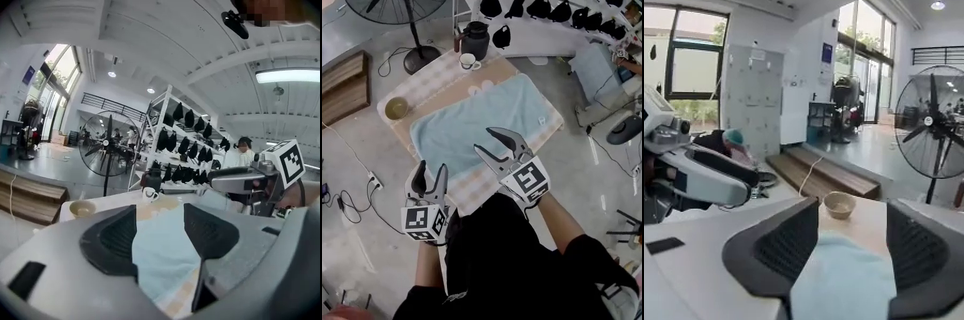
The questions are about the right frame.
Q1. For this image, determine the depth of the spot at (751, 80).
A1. 2.36 m.

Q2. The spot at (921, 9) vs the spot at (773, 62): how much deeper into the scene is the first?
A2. 0.97 m.

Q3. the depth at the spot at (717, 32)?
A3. 2.32 m.

